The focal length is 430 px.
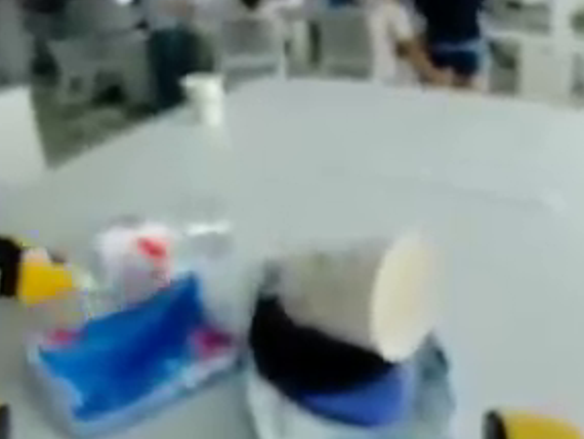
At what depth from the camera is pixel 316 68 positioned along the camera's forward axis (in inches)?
101.96

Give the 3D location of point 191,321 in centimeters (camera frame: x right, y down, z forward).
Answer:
(-6.9, 7.1, 29.2)

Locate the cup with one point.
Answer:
(353, 294)

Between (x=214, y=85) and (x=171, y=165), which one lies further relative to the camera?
(x=214, y=85)

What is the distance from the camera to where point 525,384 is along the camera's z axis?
0.807ft

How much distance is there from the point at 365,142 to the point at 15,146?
5.737 feet

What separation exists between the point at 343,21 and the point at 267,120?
1.893m

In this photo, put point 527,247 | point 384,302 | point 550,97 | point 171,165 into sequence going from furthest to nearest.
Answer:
point 550,97 → point 171,165 → point 527,247 → point 384,302

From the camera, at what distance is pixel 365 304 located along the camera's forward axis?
220mm

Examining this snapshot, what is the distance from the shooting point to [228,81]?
2.966m

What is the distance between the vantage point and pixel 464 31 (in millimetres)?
2230

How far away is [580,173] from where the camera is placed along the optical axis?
53.5cm

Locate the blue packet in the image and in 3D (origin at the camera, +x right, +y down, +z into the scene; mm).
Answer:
[138,353], at (-100, 90, 267)

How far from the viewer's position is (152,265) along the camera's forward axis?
1.092 feet

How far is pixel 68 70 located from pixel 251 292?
4138 millimetres

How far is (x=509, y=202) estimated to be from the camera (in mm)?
467

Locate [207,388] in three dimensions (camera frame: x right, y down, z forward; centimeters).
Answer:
(-5.2, 10.9, 26.2)

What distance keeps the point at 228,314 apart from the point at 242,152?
36.0 cm

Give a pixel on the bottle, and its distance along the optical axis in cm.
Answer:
(148,257), 33.2 cm

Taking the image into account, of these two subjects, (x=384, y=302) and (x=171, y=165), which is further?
(x=171, y=165)
